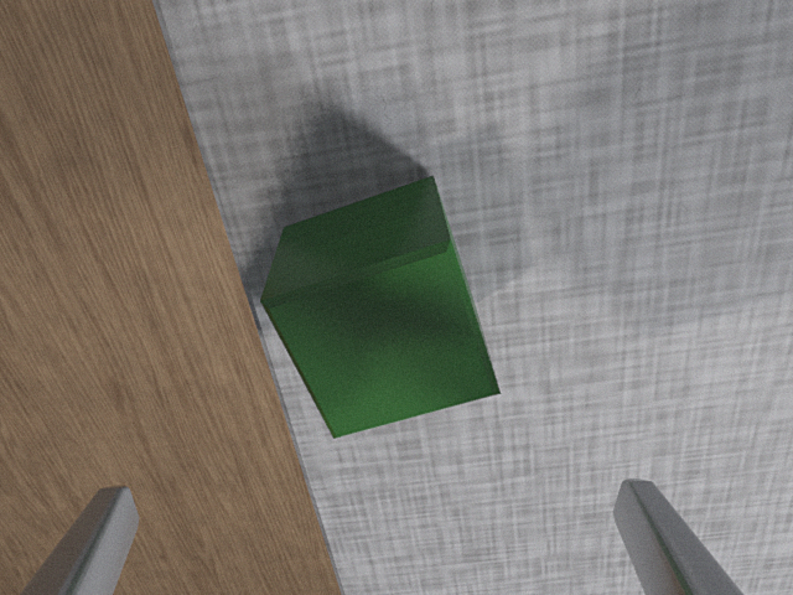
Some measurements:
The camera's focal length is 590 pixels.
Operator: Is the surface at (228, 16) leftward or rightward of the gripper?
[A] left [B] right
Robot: [A]
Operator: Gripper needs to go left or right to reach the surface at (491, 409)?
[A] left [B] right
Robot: [B]
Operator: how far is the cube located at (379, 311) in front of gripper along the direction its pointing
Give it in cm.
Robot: 1.2 cm
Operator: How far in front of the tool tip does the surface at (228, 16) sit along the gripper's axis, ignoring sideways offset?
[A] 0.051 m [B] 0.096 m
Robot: [A]
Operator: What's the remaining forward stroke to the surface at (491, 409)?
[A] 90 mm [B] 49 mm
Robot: [B]
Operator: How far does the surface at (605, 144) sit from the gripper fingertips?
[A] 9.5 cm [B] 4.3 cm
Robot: [A]
